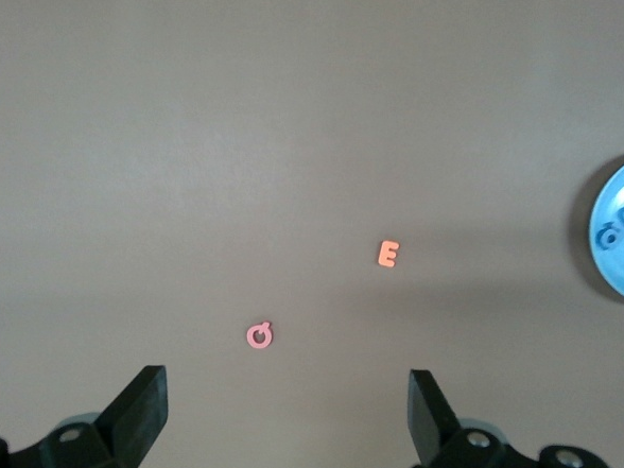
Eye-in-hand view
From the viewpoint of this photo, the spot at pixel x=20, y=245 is 55.8 centimetres away.
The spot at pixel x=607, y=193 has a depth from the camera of 49.6 centimetres.
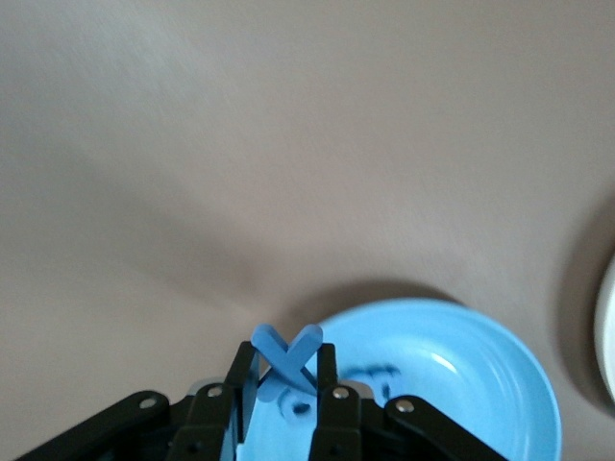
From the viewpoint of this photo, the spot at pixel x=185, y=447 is 8.5 centimetres away.
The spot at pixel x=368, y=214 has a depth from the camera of 22.4 centimetres.
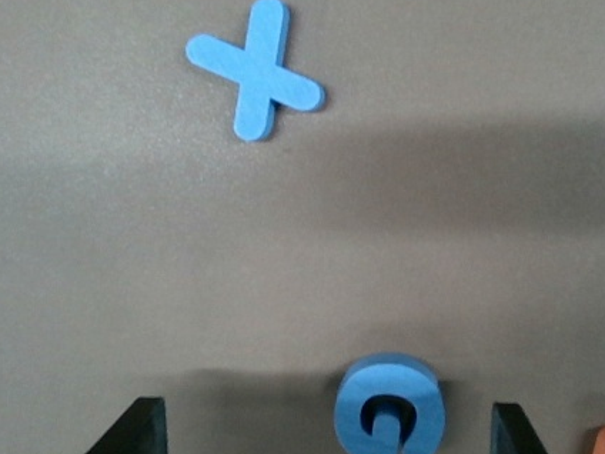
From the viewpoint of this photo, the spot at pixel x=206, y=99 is 15.9 centimetres away.
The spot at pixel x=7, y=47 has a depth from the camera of 16.6 centimetres.
